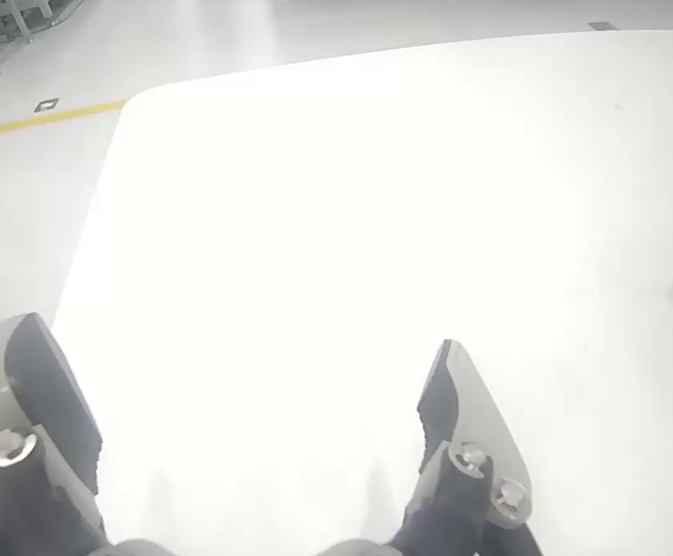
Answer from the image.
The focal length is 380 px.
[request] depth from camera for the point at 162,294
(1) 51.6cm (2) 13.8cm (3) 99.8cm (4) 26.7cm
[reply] 4
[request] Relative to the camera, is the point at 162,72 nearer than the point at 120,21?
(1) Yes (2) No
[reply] 1
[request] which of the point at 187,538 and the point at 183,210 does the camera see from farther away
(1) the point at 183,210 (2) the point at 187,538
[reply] 1
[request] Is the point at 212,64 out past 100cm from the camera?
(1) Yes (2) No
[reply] 1
